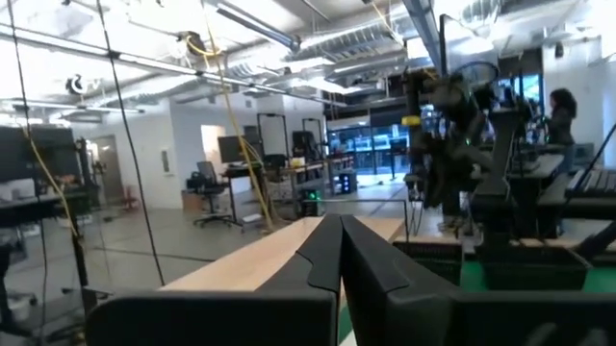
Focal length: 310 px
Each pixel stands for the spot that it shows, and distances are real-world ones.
Q: distance between point (332, 157) and point (549, 82)? -> 3.40m.
please estimate depth for point (549, 82) -> 4.55m.
I'd like the distance from the camera to point (332, 157). -> 5.22m.
